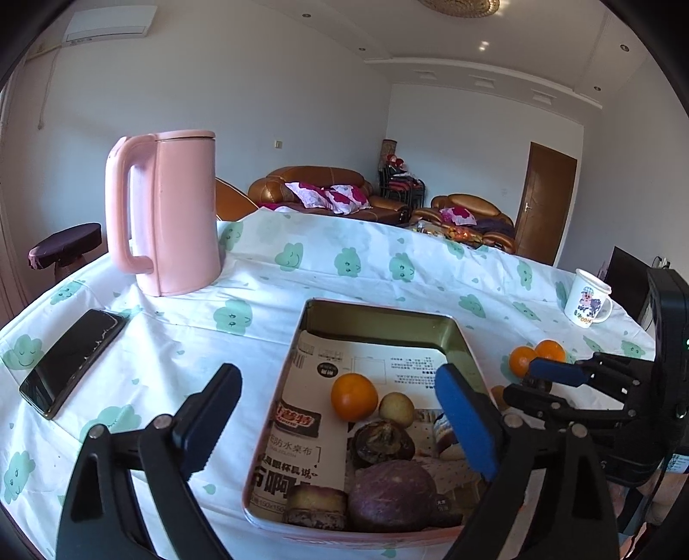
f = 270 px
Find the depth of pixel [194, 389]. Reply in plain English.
Pixel [194, 389] appears at a camera distance of 7 inches.
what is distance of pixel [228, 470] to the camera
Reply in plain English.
Pixel [228, 470] sits 5 inches from the camera.
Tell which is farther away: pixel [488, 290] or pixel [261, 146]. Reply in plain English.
Between pixel [488, 290] and pixel [261, 146], the more distant from the lens is pixel [261, 146].
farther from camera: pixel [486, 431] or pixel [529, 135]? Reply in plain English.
Comparing pixel [529, 135] and pixel [486, 431], the more distant object is pixel [529, 135].
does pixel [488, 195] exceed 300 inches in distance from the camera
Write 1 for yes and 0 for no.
0
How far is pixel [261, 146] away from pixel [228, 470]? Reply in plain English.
From pixel [261, 146] to pixel [228, 470] it is 117 inches.
